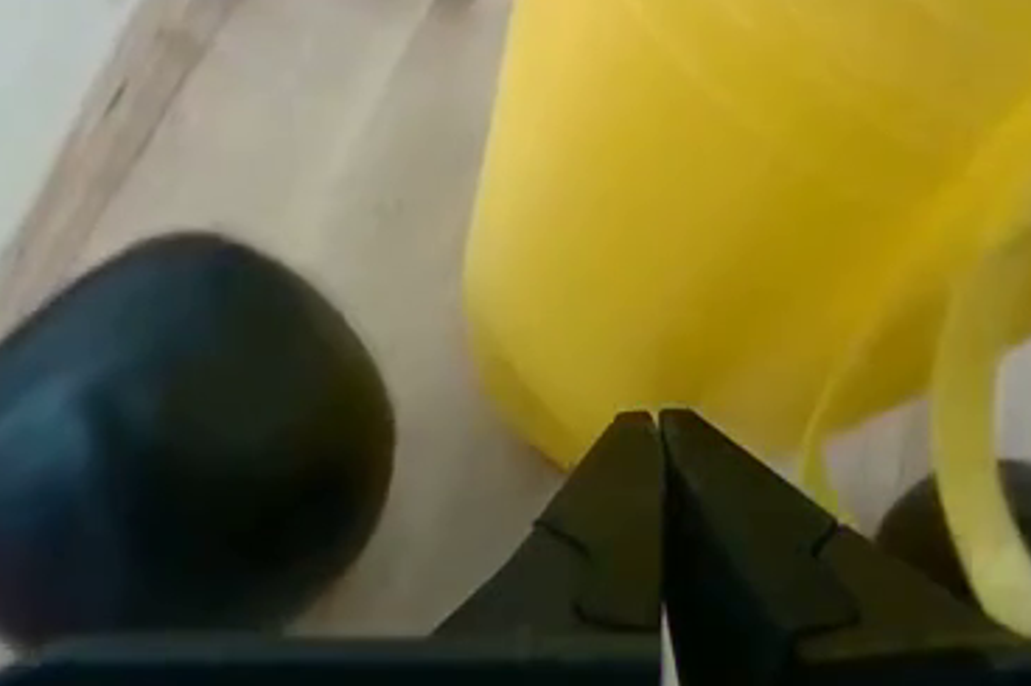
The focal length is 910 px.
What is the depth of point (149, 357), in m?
0.103
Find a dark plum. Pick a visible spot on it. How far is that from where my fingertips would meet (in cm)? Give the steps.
Where the fingertips would meet: at (660, 444), depth ≈ 11.0 cm
Dark plum: at (155, 441), depth ≈ 10.0 cm
Forward = object depth − fingertip depth = 10.0 − 11.0 = -1.0 cm
Right of the fingertips ≈ -5.7 cm
Down from the fingertips ≈ -0.2 cm
Straight-line distance = √(forward² + right² + down²) = √((-1.0)² + (-5.7)² + (-0.2)²) = 5.8 cm
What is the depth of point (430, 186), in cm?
17.6
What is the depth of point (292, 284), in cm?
12.1
